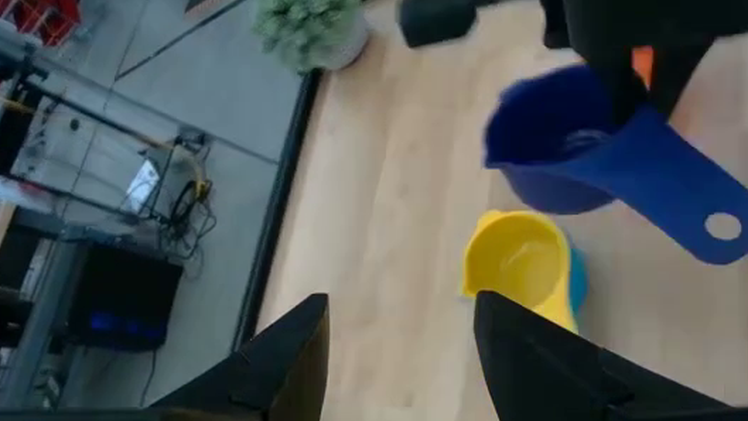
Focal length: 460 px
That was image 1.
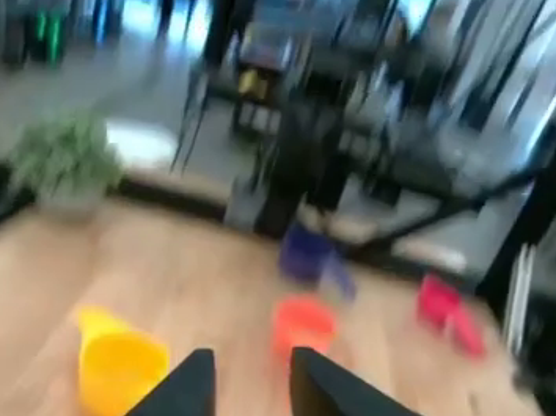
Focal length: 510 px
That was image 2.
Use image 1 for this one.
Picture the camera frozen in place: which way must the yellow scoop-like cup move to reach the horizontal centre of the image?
Left

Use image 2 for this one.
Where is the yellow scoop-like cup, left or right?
Left

